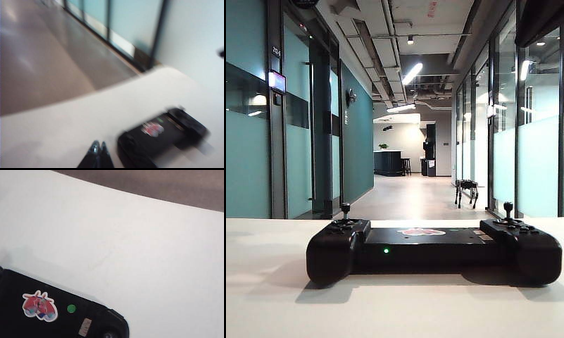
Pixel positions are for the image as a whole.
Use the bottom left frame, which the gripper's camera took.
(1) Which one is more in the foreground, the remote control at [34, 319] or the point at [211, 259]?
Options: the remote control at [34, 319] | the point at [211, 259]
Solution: the remote control at [34, 319]
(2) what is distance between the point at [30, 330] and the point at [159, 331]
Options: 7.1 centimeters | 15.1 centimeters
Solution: 15.1 centimeters
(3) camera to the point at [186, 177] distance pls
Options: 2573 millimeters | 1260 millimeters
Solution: 1260 millimeters
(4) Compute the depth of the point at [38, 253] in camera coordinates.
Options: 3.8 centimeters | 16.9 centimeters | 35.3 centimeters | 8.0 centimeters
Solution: 35.3 centimeters
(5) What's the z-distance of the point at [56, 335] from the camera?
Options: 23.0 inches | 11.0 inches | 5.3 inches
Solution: 11.0 inches
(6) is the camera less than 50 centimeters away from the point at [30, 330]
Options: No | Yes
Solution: Yes
